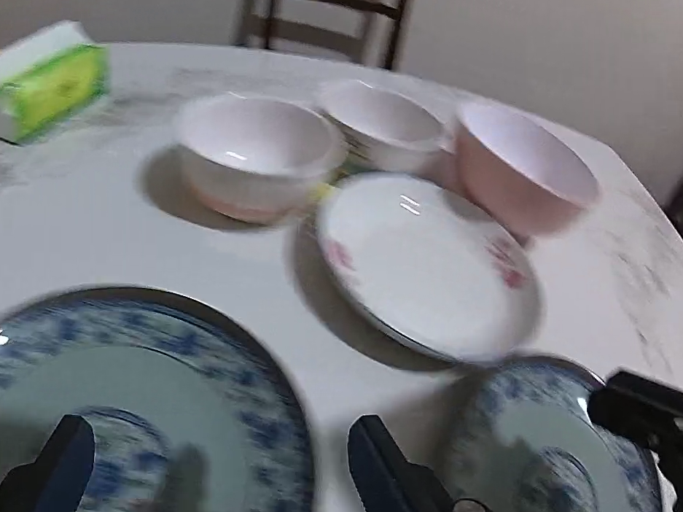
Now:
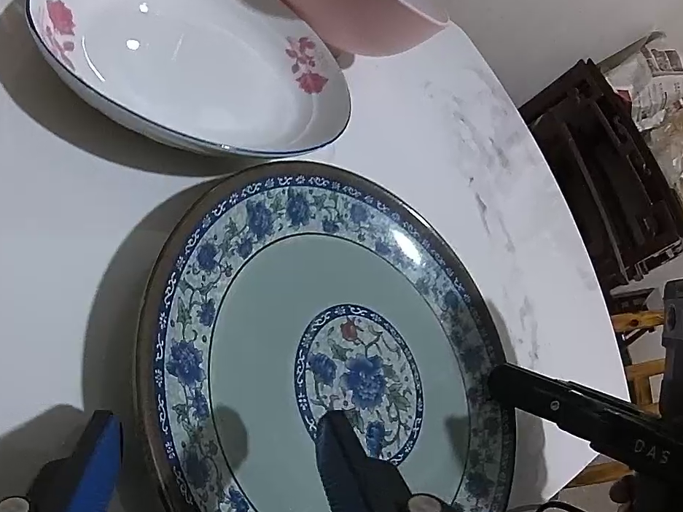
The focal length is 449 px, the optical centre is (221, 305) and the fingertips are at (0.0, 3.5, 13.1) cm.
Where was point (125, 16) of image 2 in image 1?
[380, 241]
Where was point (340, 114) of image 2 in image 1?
[534, 303]
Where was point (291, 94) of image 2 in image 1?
[500, 292]
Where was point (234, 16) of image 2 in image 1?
[451, 227]
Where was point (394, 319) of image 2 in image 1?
[579, 455]
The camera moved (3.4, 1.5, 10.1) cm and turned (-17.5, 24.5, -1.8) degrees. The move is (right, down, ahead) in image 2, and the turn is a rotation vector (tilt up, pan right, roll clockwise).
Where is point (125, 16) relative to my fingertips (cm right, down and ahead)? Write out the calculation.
In image 1: (380, 241)
Lens distortion: too large to triangulate
Depth ≈ 20.2 cm
Right of the camera ≈ -5.2 cm
Down from the camera ≈ -15.6 cm
Offset = (right, down, depth) - fingertips = (-5.2, -15.6, 20.2) - (0.0, 3.5, 13.1) = (-5.2, -19.1, 7.1) cm
Between the fingers? no
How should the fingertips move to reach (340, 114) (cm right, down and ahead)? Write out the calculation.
In image 1: (534, 303)
Lens distortion: too large to triangulate
Depth ≈ 20.7 cm
Right of the camera ≈ 6.0 cm
Down from the camera ≈ -9.7 cm
Offset = (right, down, depth) - fingertips = (6.0, -9.7, 20.7) - (0.0, 3.5, 13.1) = (6.0, -13.2, 7.6) cm
Between the fingers? no
